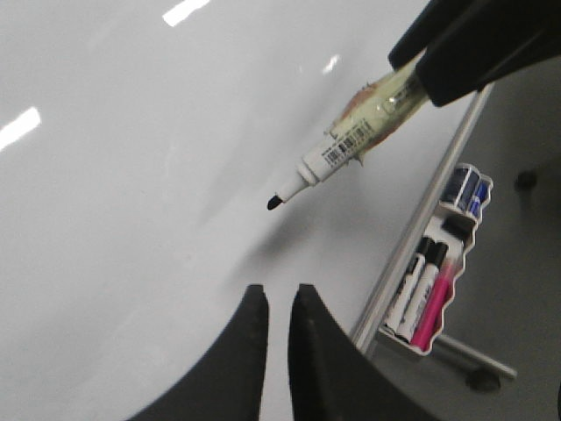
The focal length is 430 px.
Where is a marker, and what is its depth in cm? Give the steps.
Location: (351, 145)
Endpoints: (270, 209), (416, 75)
Size in the image = sqrt((416 - 270)^2 + (209 - 75)^2) = 198 px
Real size: about 8.6 cm
Distance from the camera = focal length * real size / size in the image = 430 * 8.6 / 198 = 18.7 cm
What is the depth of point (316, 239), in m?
0.272
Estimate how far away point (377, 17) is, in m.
0.333
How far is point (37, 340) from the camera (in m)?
0.162
